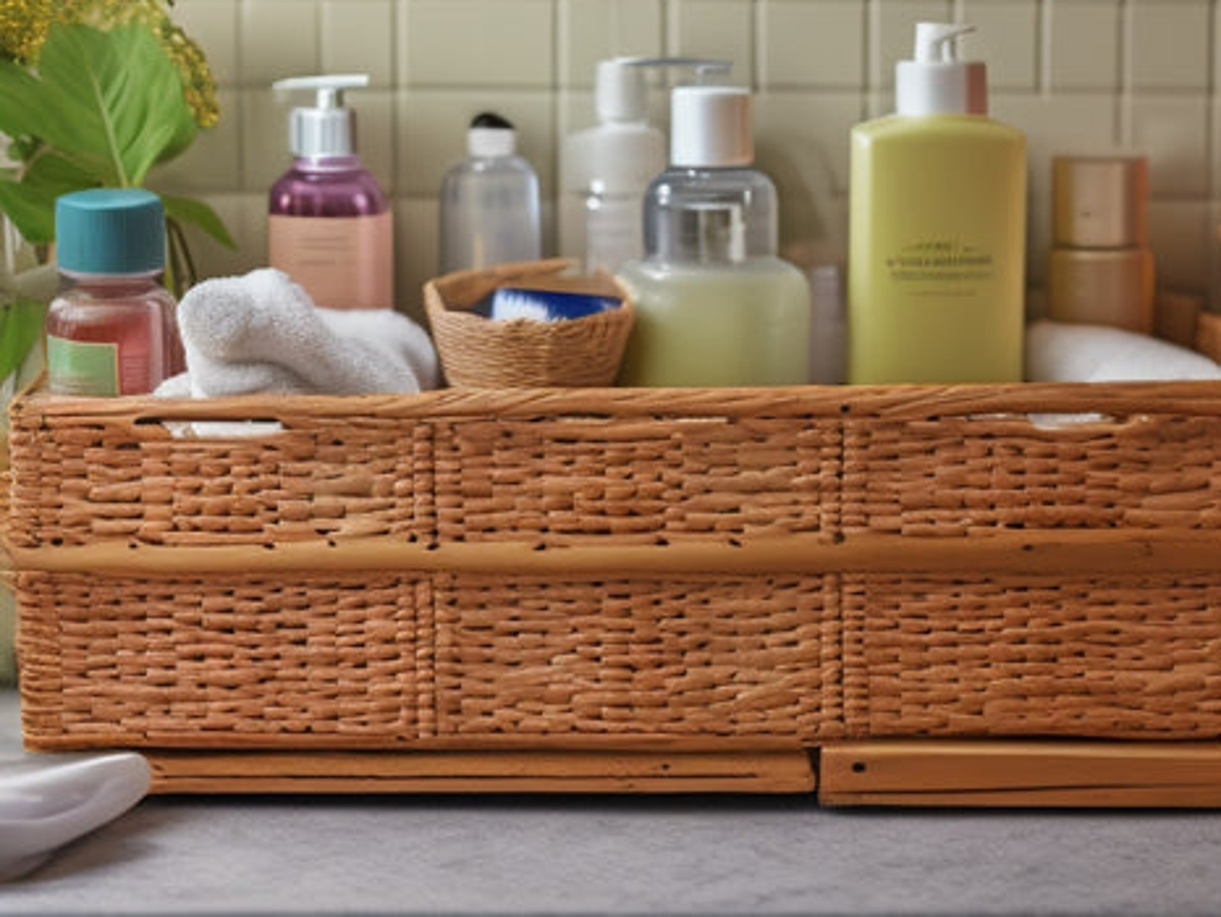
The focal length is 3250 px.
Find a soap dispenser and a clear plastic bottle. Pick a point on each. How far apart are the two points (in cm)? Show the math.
Soap dispenser: pixel (936, 229), depth ≈ 146.4 cm
Clear plastic bottle: pixel (713, 260), depth ≈ 146.1 cm
Gap across the image ≈ 10.1 cm
Depth gap = 146.4 - 146.1 = 0.3 cm
Total distance = √(gap across the image² + depth gap²) = √(10.1² + 0.3²) = 10.1 cm
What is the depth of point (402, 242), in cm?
168.4
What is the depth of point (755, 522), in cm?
138.3
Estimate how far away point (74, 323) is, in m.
1.42
